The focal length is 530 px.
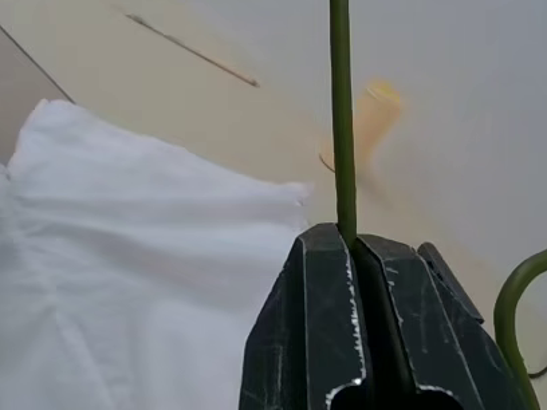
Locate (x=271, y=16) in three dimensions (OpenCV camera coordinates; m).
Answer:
(-0.002, -0.276, 0.780)

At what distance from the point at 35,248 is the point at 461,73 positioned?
1.804 ft

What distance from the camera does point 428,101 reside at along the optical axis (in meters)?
0.681

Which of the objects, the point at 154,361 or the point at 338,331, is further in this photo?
the point at 154,361

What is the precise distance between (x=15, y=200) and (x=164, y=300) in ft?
0.342

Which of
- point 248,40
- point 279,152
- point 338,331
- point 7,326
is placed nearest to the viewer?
point 338,331

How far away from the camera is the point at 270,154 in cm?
56.0

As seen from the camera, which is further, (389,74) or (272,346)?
(389,74)

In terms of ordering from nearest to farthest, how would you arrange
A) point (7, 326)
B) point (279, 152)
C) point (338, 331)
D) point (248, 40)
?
1. point (338, 331)
2. point (7, 326)
3. point (279, 152)
4. point (248, 40)

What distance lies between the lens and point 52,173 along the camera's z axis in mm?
340

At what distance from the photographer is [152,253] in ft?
1.072

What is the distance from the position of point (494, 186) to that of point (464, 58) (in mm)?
167

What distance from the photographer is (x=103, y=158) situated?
14.50 inches

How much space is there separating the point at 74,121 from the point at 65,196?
73mm

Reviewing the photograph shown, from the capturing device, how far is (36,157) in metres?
0.344

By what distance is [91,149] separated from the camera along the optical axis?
1.214ft

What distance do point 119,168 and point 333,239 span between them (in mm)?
309

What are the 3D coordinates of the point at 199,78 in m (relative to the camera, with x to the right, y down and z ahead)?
(-0.088, -0.152, 0.643)

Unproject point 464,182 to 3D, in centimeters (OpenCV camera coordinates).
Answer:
(24.6, -2.9, 66.5)

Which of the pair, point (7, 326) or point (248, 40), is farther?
point (248, 40)

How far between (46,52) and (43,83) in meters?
0.053

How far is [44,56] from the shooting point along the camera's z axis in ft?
1.606

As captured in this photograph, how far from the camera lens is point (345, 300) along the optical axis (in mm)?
67
